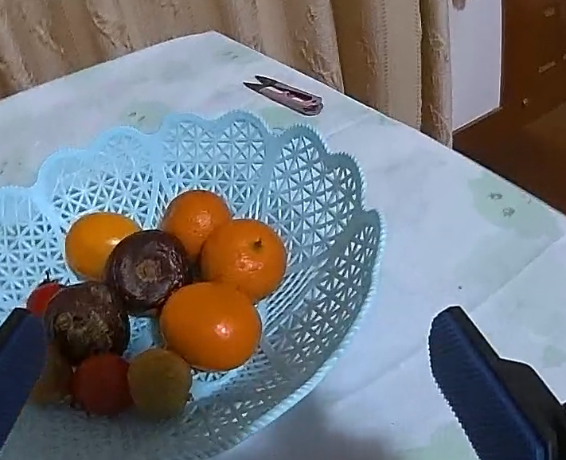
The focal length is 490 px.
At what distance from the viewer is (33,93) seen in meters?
0.47

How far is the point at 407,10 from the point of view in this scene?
864 millimetres

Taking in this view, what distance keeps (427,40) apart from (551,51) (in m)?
0.91

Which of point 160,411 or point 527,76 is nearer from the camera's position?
point 160,411

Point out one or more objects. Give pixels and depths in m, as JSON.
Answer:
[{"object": "light blue lattice basket", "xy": [279, 175], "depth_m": 0.256}]

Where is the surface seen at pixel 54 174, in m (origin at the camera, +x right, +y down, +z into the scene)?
(-0.134, -0.031, 0.266)

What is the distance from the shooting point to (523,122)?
157.5 centimetres

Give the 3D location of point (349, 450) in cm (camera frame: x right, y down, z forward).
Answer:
(2.6, 8.3, 17.0)

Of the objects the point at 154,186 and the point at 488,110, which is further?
the point at 488,110

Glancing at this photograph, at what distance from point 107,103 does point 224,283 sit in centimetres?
32.1

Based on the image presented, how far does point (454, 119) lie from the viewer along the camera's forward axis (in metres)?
1.36

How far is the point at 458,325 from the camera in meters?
0.10

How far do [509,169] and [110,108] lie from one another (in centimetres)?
138.2

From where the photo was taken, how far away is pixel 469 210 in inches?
10.25

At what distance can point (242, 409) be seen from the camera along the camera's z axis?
0.15m

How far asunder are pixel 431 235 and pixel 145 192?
165 mm

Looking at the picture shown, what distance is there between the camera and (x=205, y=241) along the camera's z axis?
22.7 cm

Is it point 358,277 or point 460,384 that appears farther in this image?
point 358,277
